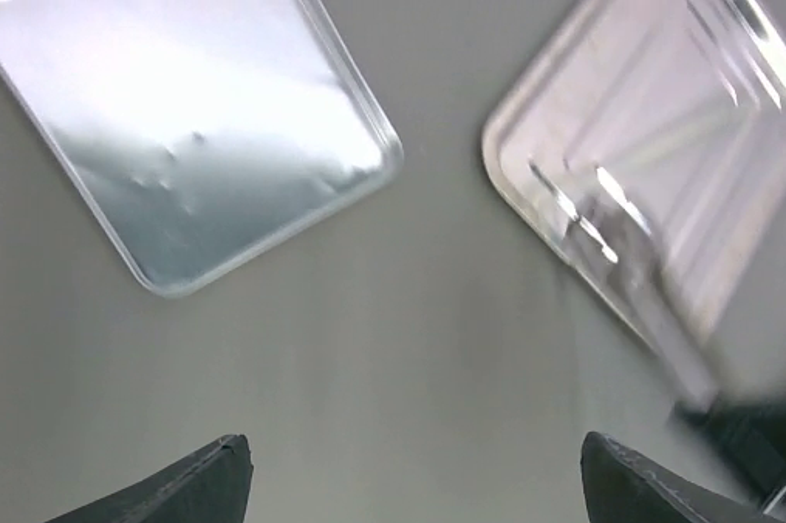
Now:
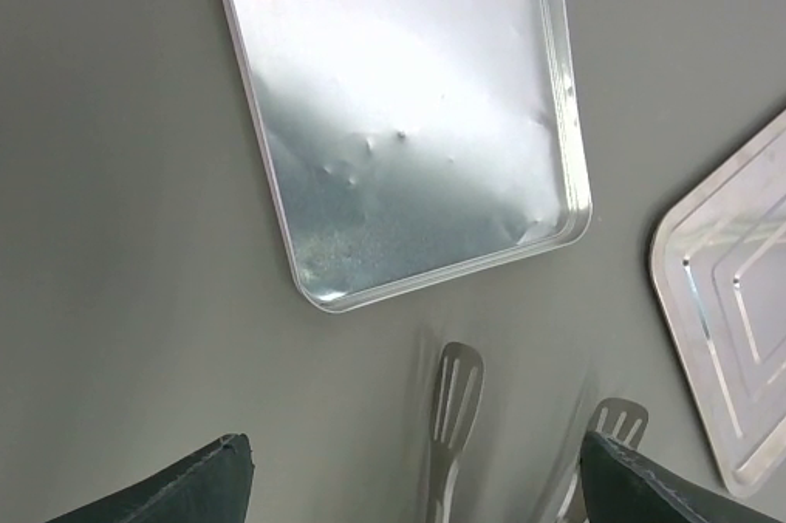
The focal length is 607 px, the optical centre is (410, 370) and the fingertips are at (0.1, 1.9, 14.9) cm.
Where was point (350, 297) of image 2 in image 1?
[196, 279]
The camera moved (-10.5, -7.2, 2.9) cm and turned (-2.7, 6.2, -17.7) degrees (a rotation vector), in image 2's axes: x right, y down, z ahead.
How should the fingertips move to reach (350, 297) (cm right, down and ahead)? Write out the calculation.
Match in image 1: (196, 279)
Lens distortion: small
With the camera's turn undone = (196, 279) rotated by (2.7, -6.2, 17.7) degrees = (162, 171)
Disparity in x = 162 − 350 = -188 px
Pixels from centre = 162 − 410 = -248 px
Depth = (focal length × move right − pixels from centre × move ahead) ÷ disparity = (607 × (-10.5) − (-248) × 2.9) ÷ (-188) = (-6373.5 − (-719.2)) ÷ (-188) = -5654.3 ÷ (-188) = 30.1 cm
Right of the camera = (x − centre x) × depth ÷ focal length = (350 − 410) × 30.1 ÷ 607 = -3.0 cm
Down from the camera = (y − centre y) × depth ÷ focal length = (297 − 370) × 30.1 ÷ 607 = -3.6 cm
From the fingertips = (right, down, depth) − fingertips = (-3.0, -3.6, 30.1) − (0.1, 1.9, 14.9) = (-3.1, -5.5, 15.2) cm
Between the fingers? no
